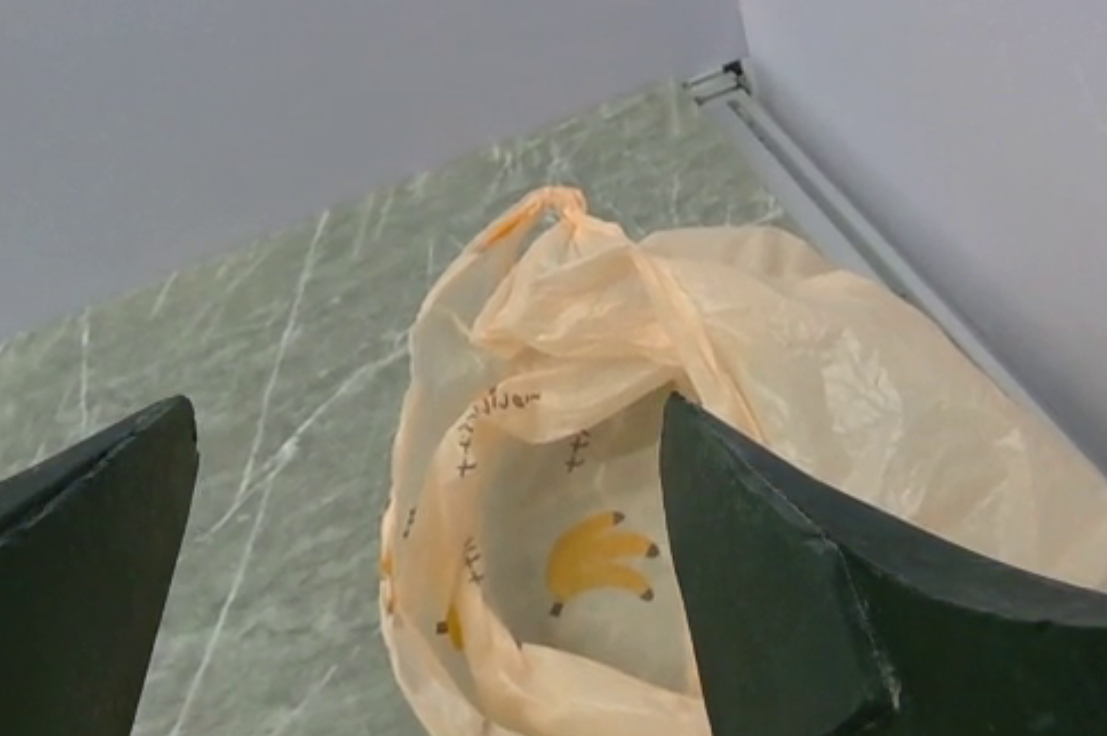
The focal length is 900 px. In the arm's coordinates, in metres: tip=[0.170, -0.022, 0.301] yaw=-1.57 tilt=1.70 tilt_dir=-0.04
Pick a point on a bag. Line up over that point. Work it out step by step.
Bag: pixel (531, 597)
Going straight down, the gripper lands: below the picture
Offset right in the picture: about -0.067 m
Offset up in the picture: about 0.144 m
Picture right, in the arm's axes = (cos(yaw), sin(yaw)) = (cos(-1.57), sin(-1.57)) = (0.001, -1.000)
Picture up, in the arm's axes = (-sin(yaw), cos(yaw)) = (1.000, 0.001)
Move = offset right * picture right + offset up * picture up = -0.067 * (0.001, -1.000) + 0.144 * (1.000, 0.001) = (0.144, 0.067) m
New position = tip + move = (0.170, -0.022) + (0.144, 0.067) = (0.314, 0.045) m
Length of the move = sqrt(0.144^2 + 0.067^2) = 0.159 m
Lined up before moving (within 0.02 m)? 0.159 >= 0.02, so no
